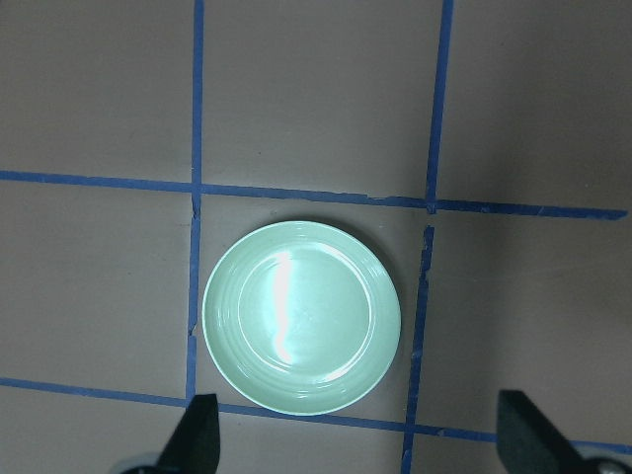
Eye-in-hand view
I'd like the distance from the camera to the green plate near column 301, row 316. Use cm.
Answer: 48.5 cm
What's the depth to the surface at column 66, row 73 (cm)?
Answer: 47.7 cm
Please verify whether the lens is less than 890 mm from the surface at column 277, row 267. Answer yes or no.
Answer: yes
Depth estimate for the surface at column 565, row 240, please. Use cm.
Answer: 45.3 cm
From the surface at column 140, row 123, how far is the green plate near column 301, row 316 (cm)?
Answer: 26.3 cm
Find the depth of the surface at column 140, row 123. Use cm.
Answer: 47.7 cm
